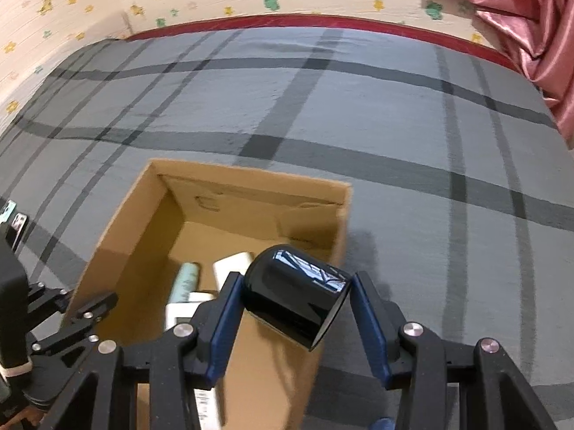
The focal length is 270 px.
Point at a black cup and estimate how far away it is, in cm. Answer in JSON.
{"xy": [294, 291], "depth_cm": 10.0}
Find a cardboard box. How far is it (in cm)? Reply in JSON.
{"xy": [202, 214], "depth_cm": 31.9}
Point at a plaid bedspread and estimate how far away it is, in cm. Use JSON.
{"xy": [472, 225], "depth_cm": 30.9}
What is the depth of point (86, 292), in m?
0.18
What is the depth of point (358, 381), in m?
0.22
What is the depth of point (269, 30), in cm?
70.5
